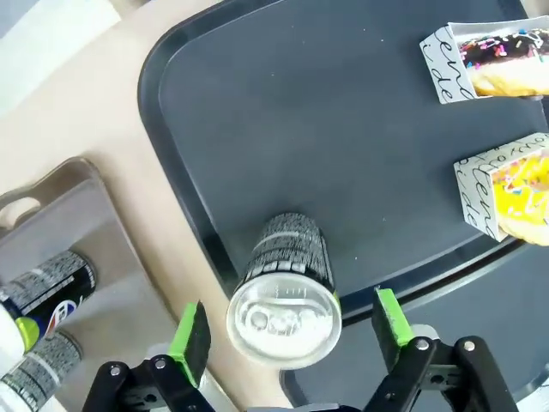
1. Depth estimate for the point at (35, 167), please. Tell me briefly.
Somewhere near 0.246 m.
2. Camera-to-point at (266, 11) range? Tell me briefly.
Around 0.200 m.
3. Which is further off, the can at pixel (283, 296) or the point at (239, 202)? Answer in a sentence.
The point at (239, 202) is the farther one.
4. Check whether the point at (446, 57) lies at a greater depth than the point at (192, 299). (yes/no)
no
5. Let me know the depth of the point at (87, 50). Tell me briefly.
Roughly 0.217 m.
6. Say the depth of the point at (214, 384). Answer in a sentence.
It's roughly 0.287 m from the lens.
